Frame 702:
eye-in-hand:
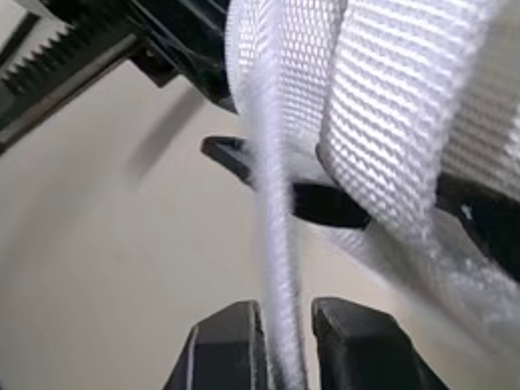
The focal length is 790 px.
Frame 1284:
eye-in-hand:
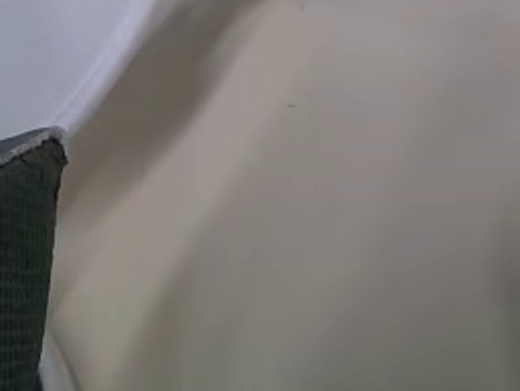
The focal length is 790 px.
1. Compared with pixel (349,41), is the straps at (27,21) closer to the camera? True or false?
True.
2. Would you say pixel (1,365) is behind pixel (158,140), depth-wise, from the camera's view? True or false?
False.
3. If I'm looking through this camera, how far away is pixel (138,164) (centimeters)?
21.4 centimeters, roughly.
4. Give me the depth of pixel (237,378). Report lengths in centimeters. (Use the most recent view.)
It's about 16.7 centimeters away.
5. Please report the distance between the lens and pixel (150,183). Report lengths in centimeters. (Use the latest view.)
I'd say 20.9 centimeters.
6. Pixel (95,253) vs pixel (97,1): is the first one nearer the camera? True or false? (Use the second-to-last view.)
False.
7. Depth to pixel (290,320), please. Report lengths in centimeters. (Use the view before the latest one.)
About 8.1 centimeters.
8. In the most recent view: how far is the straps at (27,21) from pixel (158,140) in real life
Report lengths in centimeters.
Best guess: 4.8 centimeters.
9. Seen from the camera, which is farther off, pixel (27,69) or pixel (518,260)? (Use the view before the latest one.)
That would be pixel (27,69).
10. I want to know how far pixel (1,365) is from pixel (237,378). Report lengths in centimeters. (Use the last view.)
roughly 9.2 centimeters
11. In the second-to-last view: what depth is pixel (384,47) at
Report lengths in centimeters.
I'd say 7.7 centimeters.
